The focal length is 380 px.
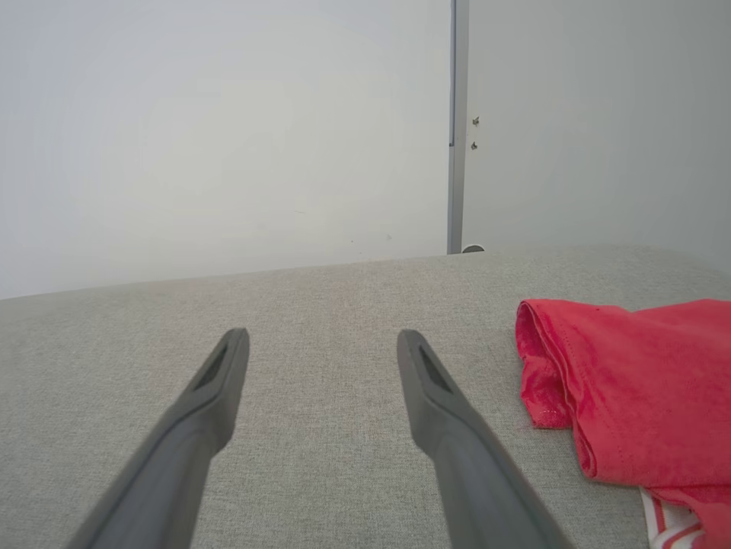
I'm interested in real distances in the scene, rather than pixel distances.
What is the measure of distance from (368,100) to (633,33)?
42.1 cm

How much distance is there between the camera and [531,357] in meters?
0.262

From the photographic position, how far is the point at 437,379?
9.0 centimetres

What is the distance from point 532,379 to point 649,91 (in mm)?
645

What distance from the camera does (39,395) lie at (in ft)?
0.961

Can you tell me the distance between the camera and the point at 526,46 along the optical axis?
61.2cm

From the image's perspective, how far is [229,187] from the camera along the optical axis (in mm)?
633

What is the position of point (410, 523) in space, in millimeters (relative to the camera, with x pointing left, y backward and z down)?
(-24, -202, 134)

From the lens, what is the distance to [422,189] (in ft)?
2.108

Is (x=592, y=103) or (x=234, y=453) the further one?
(x=592, y=103)

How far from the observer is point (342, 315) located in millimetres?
361

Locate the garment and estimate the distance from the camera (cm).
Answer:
[677,397], 21.6 cm

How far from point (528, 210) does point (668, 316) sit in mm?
520

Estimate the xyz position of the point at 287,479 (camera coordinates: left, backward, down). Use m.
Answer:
(0.048, -0.222, 0.126)

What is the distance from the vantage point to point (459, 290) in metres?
0.392

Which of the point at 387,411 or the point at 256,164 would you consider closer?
the point at 387,411

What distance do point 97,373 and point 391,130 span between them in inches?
20.16

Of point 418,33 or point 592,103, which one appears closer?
point 418,33
